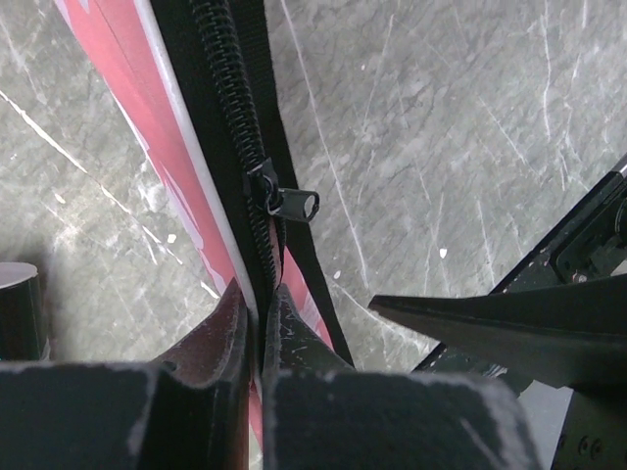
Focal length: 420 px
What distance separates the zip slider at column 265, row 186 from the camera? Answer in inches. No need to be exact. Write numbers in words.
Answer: Four inches
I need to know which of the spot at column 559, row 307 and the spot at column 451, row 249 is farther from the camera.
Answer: The spot at column 451, row 249
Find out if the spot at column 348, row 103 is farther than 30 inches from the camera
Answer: No
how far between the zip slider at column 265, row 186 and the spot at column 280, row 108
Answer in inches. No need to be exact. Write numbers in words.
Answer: Nine inches
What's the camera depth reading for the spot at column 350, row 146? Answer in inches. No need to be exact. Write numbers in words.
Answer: Fourteen inches
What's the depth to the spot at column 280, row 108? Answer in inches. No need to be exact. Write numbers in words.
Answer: Thirteen inches
